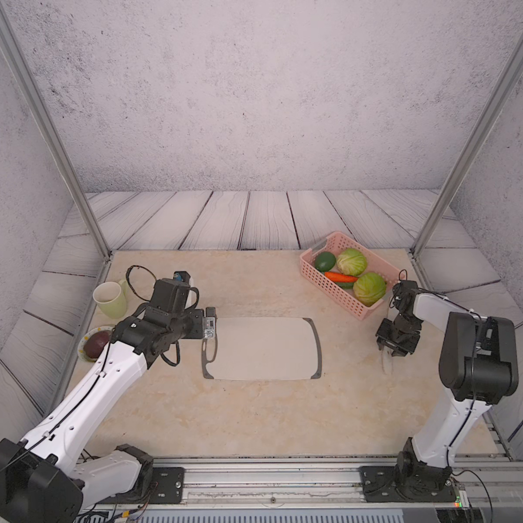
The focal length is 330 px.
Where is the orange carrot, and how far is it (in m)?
(337, 277), 1.123 m
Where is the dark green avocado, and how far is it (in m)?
(324, 261), 1.150 m
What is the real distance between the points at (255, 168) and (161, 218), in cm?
37.8
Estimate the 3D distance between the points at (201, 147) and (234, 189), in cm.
17.2
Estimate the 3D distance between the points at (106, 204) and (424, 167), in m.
1.03
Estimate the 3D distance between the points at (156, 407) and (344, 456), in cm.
49.3
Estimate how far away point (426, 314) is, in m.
0.68
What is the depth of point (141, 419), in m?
0.85
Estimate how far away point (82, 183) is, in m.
1.05
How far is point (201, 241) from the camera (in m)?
1.24
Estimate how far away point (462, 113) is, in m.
0.90
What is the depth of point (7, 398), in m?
0.76
